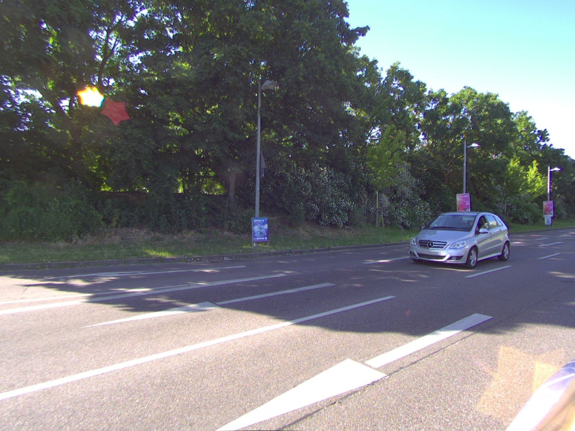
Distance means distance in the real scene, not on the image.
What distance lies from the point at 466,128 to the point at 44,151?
30.2 m

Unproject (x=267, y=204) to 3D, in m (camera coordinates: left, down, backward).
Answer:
(1.16, -0.62, -20.23)

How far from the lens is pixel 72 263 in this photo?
30.8 feet

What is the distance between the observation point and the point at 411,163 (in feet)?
87.2

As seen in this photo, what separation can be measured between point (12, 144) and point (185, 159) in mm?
7690

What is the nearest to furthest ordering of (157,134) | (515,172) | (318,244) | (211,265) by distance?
(211,265) < (157,134) < (318,244) < (515,172)

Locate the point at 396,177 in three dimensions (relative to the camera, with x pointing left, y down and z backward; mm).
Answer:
(-8019, -2708, -26932)

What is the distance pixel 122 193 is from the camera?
16.0 metres

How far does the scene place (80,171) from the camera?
590 inches

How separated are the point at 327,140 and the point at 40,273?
458 inches

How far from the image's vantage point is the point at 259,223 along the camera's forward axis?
13454 millimetres

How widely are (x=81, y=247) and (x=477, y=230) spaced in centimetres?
1229

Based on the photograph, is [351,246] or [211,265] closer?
[211,265]

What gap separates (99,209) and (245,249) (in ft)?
19.1

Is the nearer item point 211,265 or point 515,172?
point 211,265

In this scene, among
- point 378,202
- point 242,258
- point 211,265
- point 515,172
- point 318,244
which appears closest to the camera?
point 211,265

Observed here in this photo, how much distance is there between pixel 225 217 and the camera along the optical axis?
15.7 meters

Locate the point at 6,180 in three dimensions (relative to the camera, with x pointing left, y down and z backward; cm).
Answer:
(1013, -122, -1221)

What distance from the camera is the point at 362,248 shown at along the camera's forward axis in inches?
626

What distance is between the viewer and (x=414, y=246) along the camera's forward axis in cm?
1114

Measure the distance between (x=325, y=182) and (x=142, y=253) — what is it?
13.0 metres

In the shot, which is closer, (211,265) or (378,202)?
(211,265)

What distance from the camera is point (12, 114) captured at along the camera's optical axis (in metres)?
13.1
